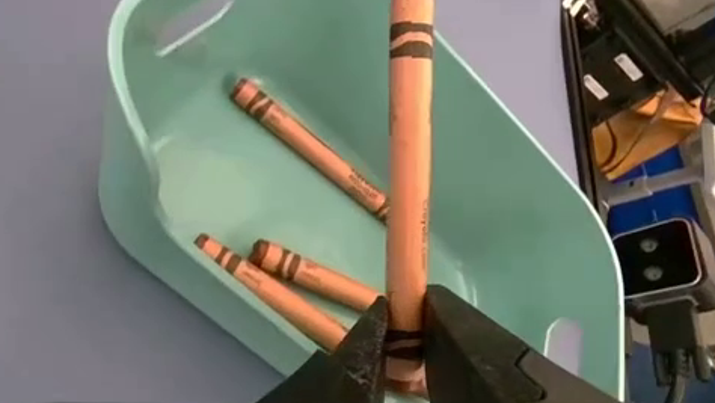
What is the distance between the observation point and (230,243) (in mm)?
150

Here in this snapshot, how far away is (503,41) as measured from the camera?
35.3 centimetres

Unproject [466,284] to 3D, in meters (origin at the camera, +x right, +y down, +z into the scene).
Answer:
(0.046, 0.035, 0.206)

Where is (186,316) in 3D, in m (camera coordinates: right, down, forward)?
(-0.048, 0.032, 0.134)

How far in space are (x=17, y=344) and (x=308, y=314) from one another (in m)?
0.076

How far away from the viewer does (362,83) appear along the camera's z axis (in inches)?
6.82

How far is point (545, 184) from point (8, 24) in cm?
17.7

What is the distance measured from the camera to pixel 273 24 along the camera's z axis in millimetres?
159

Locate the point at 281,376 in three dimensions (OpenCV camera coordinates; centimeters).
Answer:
(-2.3, 5.3, 14.4)

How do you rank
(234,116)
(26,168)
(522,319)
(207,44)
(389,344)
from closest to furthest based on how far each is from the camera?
(389,344) → (26,168) → (207,44) → (234,116) → (522,319)

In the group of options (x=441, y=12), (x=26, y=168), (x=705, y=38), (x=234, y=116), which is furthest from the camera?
(x=705, y=38)

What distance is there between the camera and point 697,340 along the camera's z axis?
238 mm

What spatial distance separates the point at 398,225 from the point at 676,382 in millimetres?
219

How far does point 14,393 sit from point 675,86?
74.4 cm

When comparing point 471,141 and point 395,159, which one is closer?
point 395,159

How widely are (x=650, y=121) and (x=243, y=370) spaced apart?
1246 millimetres

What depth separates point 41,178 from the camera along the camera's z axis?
0.126 m

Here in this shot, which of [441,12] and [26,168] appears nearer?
[26,168]

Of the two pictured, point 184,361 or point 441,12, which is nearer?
point 184,361

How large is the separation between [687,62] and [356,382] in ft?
2.407

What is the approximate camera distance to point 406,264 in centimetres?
9.8

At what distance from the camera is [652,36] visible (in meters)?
0.597

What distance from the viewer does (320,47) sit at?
167mm
